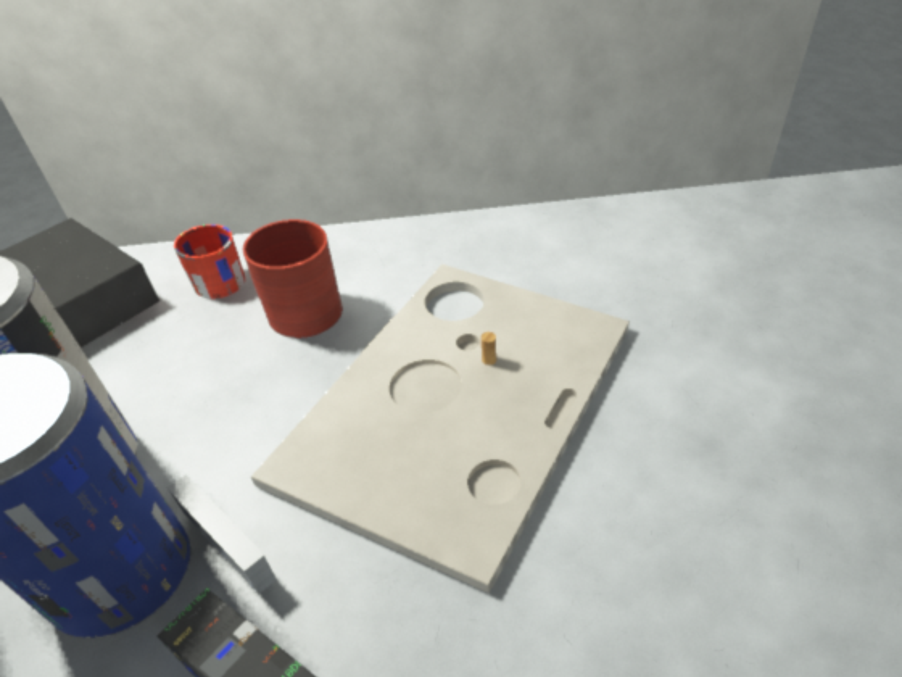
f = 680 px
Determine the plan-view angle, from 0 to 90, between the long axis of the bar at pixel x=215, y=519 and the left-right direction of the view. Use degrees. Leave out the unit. 45
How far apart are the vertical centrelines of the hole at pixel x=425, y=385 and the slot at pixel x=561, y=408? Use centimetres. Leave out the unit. 8.2
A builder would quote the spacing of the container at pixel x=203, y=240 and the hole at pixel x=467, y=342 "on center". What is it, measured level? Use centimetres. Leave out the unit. 19.4
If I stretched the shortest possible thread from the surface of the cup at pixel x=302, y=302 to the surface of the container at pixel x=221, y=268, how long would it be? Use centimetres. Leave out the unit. 3.1
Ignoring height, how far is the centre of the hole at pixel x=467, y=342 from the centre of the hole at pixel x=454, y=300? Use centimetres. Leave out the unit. 4.2
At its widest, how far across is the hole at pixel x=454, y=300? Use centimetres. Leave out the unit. 4.1
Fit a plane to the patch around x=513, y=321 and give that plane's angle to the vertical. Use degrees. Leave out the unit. 90
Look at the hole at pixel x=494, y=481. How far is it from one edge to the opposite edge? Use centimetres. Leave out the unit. 2.9
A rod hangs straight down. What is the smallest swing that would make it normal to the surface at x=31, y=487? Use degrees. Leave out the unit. 90
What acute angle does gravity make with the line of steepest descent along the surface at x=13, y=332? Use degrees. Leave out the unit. 0
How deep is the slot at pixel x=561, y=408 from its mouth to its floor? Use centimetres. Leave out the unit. 0.5
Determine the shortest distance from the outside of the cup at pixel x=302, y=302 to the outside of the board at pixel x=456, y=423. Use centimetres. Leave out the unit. 3.7
